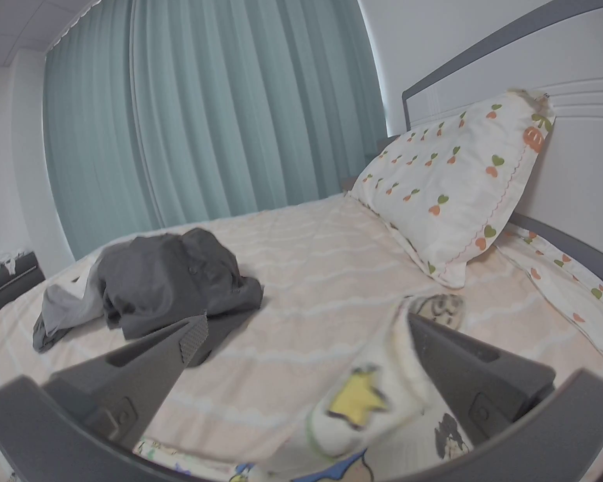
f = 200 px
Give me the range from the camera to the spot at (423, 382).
That's 15.2 cm.

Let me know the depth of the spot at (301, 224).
It's roughly 67.2 cm from the lens.

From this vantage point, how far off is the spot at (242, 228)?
The camera is 78.0 cm from the spot at (242, 228).

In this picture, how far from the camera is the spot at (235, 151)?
Approximately 114.3 cm.

